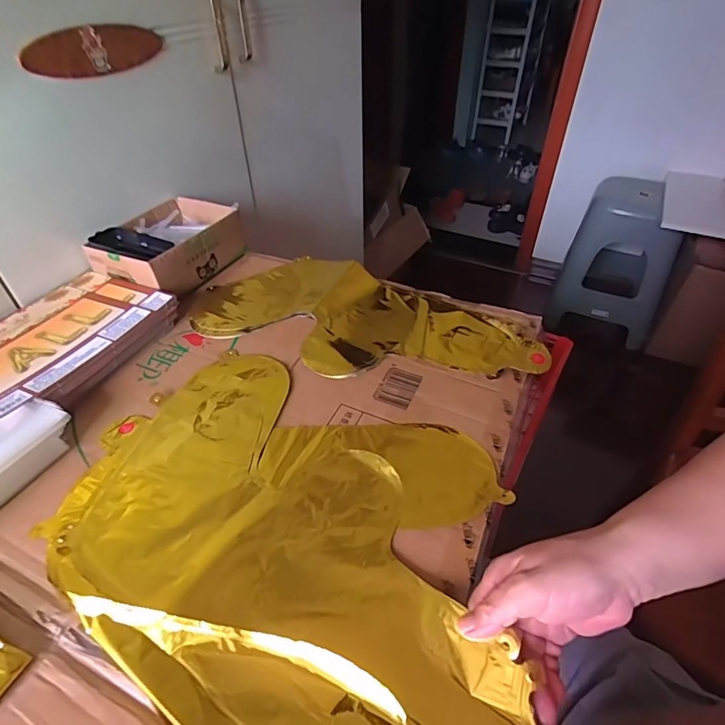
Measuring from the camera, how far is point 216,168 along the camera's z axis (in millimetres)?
817

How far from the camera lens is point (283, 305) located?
2.003ft

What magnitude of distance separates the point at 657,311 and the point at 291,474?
1.954 meters

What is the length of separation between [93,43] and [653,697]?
91.6 cm

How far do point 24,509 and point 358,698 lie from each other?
0.323m

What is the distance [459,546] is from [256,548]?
16.4cm

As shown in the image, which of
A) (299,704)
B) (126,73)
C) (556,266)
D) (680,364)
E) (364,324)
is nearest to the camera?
(299,704)

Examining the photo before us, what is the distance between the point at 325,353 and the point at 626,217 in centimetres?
169.0

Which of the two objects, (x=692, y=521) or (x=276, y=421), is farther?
(x=276, y=421)

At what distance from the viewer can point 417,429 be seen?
445 mm

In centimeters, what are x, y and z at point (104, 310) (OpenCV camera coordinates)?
(-32.2, -6.5, 54.9)

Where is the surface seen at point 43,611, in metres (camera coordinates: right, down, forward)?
(-0.233, 0.181, 0.321)

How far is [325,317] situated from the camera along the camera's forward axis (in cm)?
57.6

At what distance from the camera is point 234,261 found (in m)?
0.703

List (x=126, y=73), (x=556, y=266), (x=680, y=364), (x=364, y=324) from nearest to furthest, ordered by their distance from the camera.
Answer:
(x=364, y=324)
(x=126, y=73)
(x=680, y=364)
(x=556, y=266)

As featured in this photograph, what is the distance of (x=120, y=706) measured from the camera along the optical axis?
0.924ft

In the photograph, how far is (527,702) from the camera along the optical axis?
0.903 feet

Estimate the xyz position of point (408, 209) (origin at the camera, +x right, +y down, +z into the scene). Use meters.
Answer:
(0.216, -0.715, 2.064)

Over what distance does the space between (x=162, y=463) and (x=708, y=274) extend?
2024mm

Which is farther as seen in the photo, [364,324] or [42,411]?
[364,324]

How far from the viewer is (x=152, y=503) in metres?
0.381

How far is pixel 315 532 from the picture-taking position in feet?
1.183
